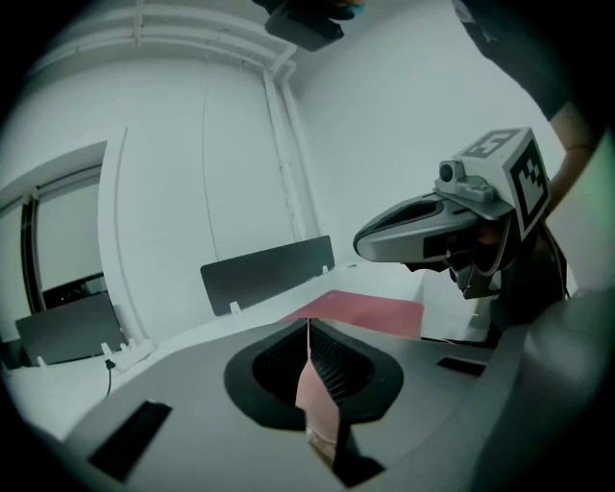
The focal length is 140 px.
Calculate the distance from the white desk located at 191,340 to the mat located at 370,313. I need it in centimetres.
62.8

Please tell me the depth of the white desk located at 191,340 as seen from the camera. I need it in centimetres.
38.5

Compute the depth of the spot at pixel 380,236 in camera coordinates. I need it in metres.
0.107

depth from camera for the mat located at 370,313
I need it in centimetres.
40.7

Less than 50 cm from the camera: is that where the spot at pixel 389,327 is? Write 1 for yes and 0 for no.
1

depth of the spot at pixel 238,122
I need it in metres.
0.752

